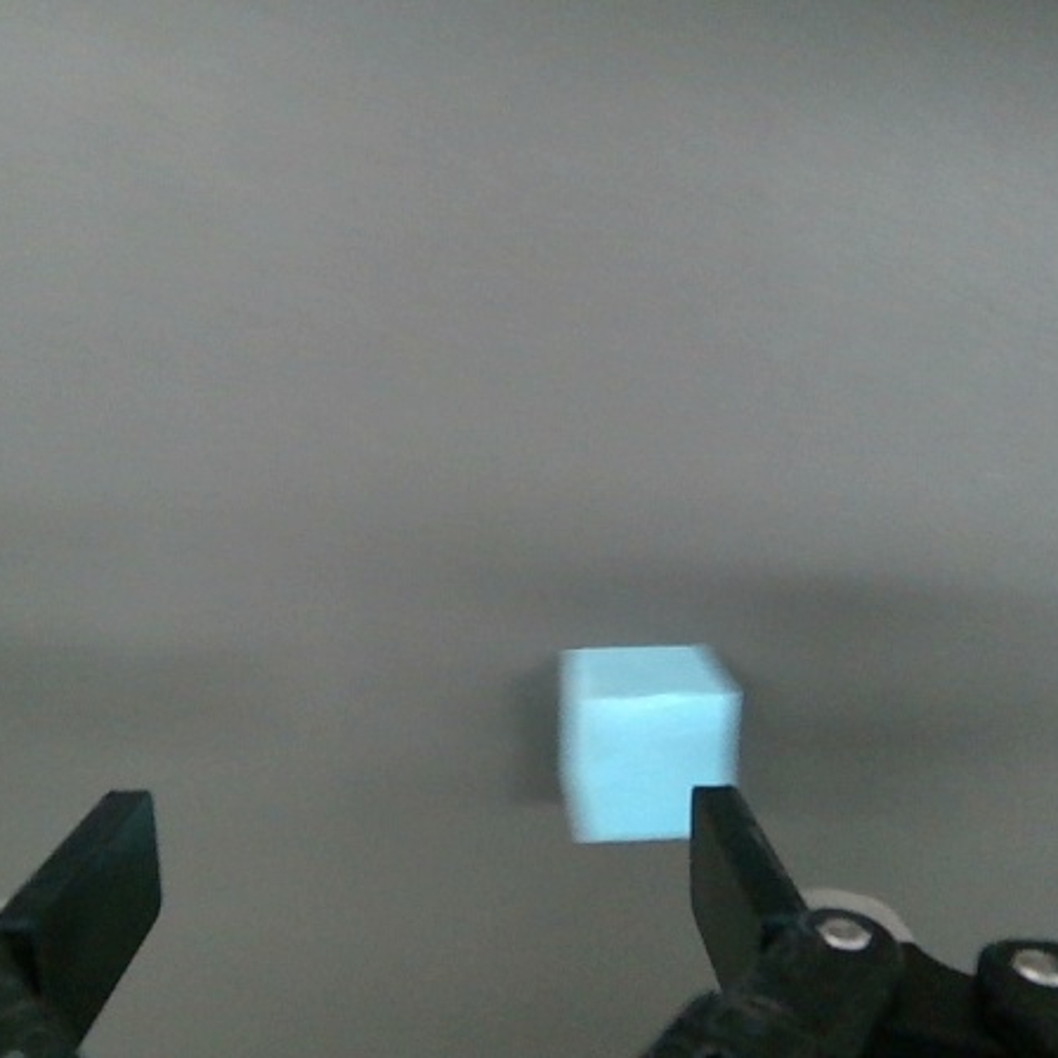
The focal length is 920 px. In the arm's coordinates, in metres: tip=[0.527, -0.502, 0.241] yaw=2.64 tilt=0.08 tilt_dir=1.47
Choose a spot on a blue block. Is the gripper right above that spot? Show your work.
Blue block: pixel (650, 740)
Spot straight below the gripper: (443, 553)
Gap right in the image ≈ 0.080 m
Gap up in the image ≈ -0.065 m
Image right, in the arm's axes = (cos(yaw), sin(yaw)) = (cos(2.64), sin(2.64)) = (-0.877, 0.481)
Image up, in the arm's axes = (-sin(yaw), cos(yaw)) = (-0.481, -0.877)
Move = gap right × image right + gap up × image up = 0.080 × (-0.877, 0.481) + (-0.065) × (-0.481, -0.877) = (-0.039, 0.095) m
Target = tip + move = (0.527, -0.502) + (-0.039, 0.095) = (0.488, -0.407) m
Length of the move = √((-0.039)² + 0.095²) = 0.103 m
Lined up (within 0.02 m)? 0.103 ≥ 0.02, so no
